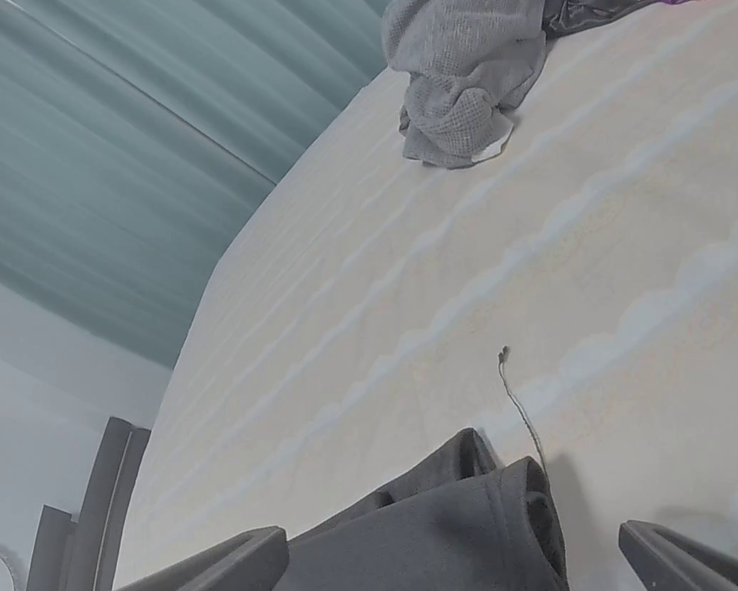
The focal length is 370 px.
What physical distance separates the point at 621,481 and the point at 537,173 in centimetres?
18.1

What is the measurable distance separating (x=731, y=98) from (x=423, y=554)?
0.25m

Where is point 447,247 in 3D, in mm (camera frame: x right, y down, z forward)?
(51, -32, 242)

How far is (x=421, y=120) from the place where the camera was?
273 millimetres

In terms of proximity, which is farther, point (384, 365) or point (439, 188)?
point (439, 188)

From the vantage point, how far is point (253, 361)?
0.45 meters

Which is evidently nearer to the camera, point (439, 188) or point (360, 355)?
point (360, 355)

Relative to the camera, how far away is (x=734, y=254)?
9.4 cm

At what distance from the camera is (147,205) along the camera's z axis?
1686 mm

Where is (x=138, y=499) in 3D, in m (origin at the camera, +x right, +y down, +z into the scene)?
(-0.556, 0.442, 0.726)

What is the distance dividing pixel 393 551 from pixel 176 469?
0.55 m

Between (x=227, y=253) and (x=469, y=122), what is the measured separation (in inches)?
53.44

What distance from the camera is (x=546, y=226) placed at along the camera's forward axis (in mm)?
180

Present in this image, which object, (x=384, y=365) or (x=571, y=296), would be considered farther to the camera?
(x=384, y=365)

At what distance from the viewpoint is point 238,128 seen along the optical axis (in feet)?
4.84

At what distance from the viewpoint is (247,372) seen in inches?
17.59

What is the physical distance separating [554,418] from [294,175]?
107.8 centimetres

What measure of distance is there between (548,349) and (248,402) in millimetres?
338

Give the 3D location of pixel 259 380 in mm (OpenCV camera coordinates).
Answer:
(-120, 88, 394)

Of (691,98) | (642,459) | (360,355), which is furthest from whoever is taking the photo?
(360,355)

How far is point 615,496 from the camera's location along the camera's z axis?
0.09 meters

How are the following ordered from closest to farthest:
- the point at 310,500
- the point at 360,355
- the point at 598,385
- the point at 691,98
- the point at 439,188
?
the point at 598,385, the point at 691,98, the point at 310,500, the point at 360,355, the point at 439,188

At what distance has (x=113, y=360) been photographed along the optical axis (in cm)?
223.1
